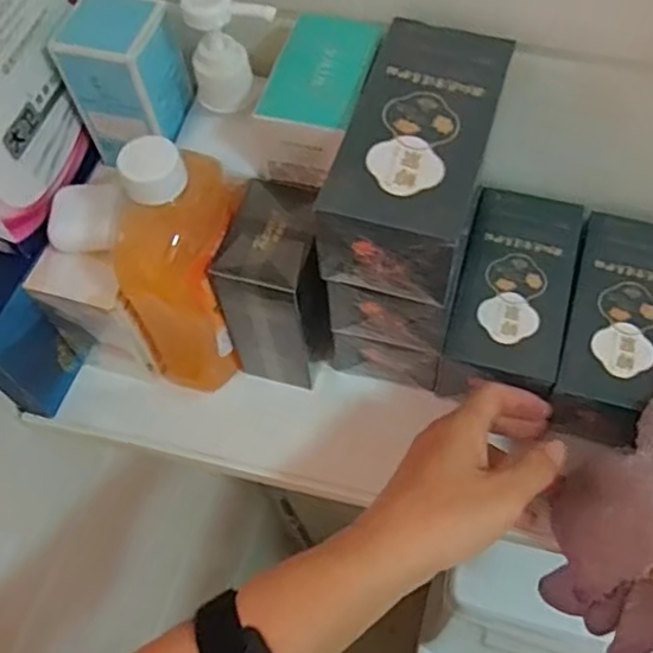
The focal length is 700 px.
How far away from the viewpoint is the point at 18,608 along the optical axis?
1.770 ft

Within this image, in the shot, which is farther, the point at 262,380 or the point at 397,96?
the point at 262,380

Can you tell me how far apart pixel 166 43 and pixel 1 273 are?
16.0cm

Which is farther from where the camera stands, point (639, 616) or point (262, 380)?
point (262, 380)

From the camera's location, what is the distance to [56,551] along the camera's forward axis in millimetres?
568

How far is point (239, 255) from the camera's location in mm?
375

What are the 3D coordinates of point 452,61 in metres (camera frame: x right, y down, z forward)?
(0.065, -0.136, 0.365)

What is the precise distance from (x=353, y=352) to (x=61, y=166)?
20.4 centimetres

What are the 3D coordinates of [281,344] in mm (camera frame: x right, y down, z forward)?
(-26, 11, 418)

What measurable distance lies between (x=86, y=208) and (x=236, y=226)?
9.1cm

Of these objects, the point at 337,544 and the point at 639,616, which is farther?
the point at 639,616

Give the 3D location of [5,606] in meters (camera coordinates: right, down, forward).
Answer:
(-0.238, 0.207, 0.527)

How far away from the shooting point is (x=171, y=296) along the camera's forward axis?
37.3cm

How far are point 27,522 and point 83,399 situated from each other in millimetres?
130

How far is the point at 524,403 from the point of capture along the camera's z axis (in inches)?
15.92

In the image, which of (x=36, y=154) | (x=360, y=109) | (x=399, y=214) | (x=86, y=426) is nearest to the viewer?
(x=399, y=214)

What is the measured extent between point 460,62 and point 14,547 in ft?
1.480

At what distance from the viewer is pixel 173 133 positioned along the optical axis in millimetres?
425

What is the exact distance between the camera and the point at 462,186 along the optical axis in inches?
12.66

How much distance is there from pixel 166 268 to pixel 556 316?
0.226 metres

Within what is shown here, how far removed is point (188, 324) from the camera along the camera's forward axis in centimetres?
39.9

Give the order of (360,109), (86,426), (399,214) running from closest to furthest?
1. (399,214)
2. (360,109)
3. (86,426)

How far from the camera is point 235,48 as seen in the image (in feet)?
1.265
